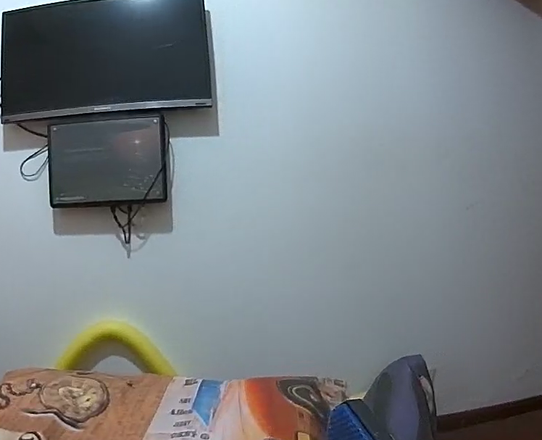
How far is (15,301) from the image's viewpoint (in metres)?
1.381

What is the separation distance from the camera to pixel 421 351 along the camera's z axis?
5.553ft

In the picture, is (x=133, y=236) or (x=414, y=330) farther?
(x=414, y=330)

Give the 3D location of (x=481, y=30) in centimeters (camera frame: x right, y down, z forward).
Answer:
(99.1, -84.0, 172.0)

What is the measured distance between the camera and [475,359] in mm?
1757

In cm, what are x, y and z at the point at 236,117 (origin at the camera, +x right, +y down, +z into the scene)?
(-10.6, -35.3, 151.7)

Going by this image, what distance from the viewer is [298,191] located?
1.565 m

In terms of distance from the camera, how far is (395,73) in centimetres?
163.4

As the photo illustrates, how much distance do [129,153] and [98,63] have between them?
0.331m

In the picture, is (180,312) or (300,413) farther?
(180,312)

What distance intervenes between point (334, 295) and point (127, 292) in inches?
29.07

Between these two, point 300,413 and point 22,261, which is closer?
point 300,413

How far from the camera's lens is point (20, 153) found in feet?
4.513

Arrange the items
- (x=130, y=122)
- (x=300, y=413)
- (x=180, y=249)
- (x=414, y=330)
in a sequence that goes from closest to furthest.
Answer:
(x=300, y=413)
(x=130, y=122)
(x=180, y=249)
(x=414, y=330)

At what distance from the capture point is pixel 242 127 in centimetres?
152.2

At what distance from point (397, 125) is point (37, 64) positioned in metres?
1.297

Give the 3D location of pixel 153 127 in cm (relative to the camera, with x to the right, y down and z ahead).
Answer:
(-36.3, -30.1, 138.8)

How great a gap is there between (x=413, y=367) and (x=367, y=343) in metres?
0.215

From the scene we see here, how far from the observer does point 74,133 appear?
4.392 ft

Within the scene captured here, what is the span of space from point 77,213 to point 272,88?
80.7cm

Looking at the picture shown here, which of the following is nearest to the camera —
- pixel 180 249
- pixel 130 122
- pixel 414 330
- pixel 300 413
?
pixel 300 413

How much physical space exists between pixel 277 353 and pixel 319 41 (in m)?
1.140

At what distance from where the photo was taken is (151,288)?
1479mm
